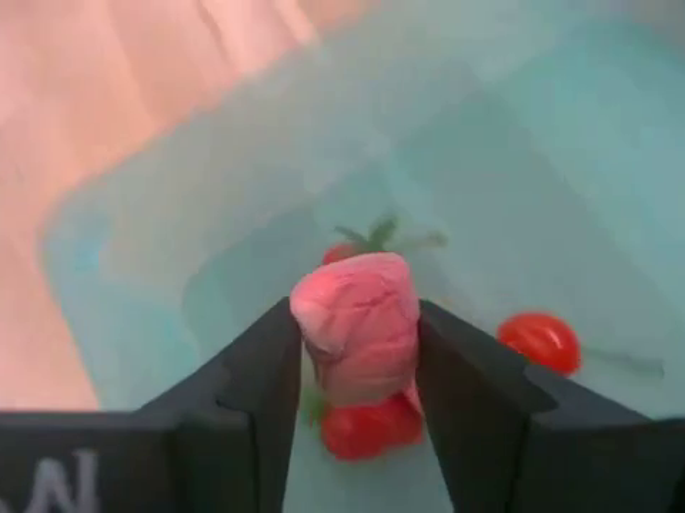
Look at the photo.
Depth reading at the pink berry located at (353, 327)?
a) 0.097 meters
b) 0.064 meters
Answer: a)
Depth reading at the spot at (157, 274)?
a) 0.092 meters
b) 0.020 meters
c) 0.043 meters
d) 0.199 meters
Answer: d)
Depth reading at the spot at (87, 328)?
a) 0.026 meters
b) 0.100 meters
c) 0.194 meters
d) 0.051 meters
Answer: c)
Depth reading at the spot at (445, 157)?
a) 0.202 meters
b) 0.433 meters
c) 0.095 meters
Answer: a)
